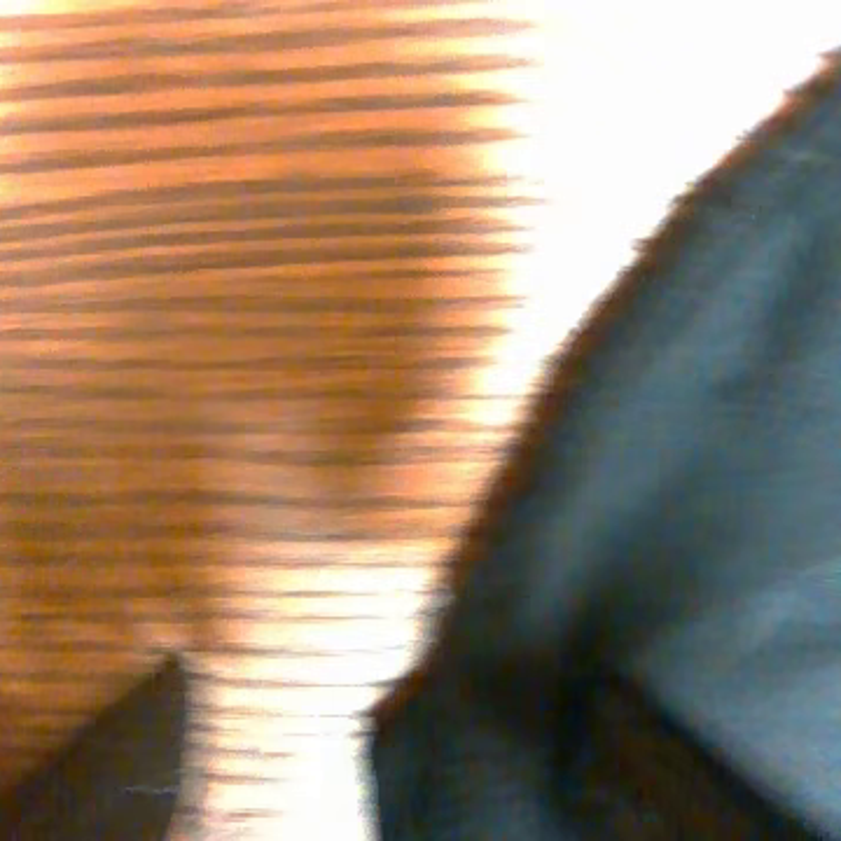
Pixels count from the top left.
Find the gripper displacement, left-right and up-down in the camera view, that aligns it with the black fabric at pixel 807,536. Reply in plain English. 1.9 in to the right and 0.8 in up, then it's aligned.
Need depth of the black fabric at pixel 807,536 from the camera. Reply in plain English. The depth is 3.5 in.
